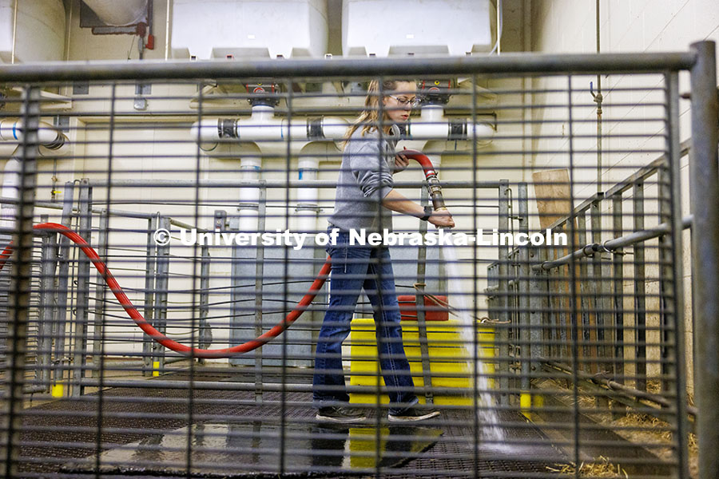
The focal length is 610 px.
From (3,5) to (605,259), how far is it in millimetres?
6130

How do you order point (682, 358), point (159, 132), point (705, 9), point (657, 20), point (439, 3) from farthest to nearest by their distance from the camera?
point (159, 132), point (439, 3), point (657, 20), point (705, 9), point (682, 358)

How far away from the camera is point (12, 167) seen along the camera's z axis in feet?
21.4

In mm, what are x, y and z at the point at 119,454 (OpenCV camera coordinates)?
(-824, 739, 2090)

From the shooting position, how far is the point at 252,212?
236 inches

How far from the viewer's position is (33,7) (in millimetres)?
6199

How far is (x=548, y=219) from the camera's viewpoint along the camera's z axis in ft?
14.4

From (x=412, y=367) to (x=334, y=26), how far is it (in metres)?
4.45

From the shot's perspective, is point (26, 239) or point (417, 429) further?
point (417, 429)

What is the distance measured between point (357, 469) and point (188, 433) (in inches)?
24.0

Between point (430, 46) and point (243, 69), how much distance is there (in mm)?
4470

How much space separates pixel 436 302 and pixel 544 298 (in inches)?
26.8

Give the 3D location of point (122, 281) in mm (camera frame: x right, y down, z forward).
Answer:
(-2405, 426, 6180)

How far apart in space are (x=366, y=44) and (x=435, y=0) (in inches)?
29.3

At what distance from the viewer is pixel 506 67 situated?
1.34m

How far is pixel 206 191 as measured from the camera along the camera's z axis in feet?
18.4

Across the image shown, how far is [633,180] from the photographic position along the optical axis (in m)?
2.27

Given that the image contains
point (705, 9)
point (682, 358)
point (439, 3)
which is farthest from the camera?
point (439, 3)

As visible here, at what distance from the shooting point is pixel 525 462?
213cm

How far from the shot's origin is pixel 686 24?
8.52 ft

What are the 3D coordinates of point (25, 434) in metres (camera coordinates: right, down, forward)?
(-1.40, 0.82, 2.55)

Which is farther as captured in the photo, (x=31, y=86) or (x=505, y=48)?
(x=505, y=48)

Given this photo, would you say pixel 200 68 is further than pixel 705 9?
No
